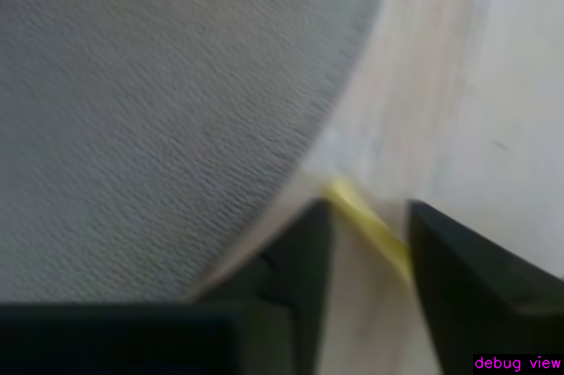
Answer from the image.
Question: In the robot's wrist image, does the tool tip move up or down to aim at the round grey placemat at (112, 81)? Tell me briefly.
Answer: Move the hand up.

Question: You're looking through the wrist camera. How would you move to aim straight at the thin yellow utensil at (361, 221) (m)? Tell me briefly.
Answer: Shift 0.002 m to the left and 0.002 m down.

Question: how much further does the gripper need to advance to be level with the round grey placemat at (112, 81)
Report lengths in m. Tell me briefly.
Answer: The round grey placemat at (112, 81) is 0.009 m ahead.

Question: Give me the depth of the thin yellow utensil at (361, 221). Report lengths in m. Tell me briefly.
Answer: It's roughly 0.111 m from the lens.

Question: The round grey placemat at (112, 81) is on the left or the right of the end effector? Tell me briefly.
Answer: The round grey placemat at (112, 81)? left.

